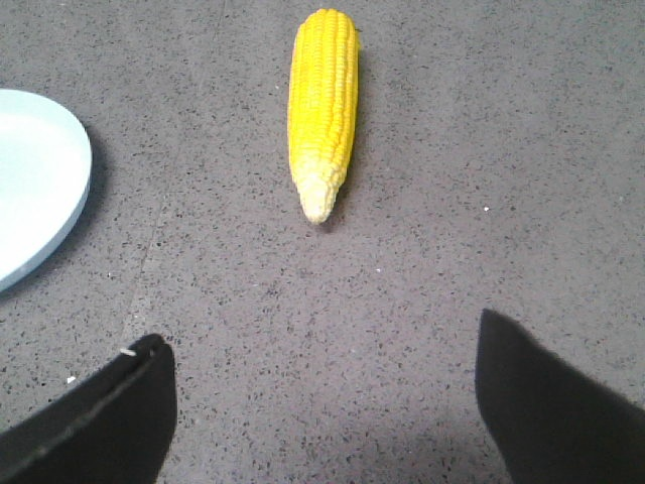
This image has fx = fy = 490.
(1) Operator question: how far should I jog the arm left/right and up/down to center on the corn, in centimeters? Round it.
Solution: left: 0cm; up: 4cm
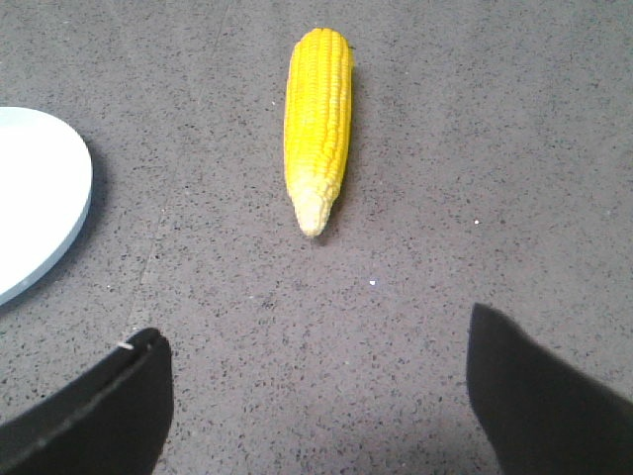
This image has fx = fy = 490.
(2) Operator question: how far should I jog the arm left/right and up/down to center on the corn, in centimeters? Round it.
Solution: left: 0cm; up: 2cm
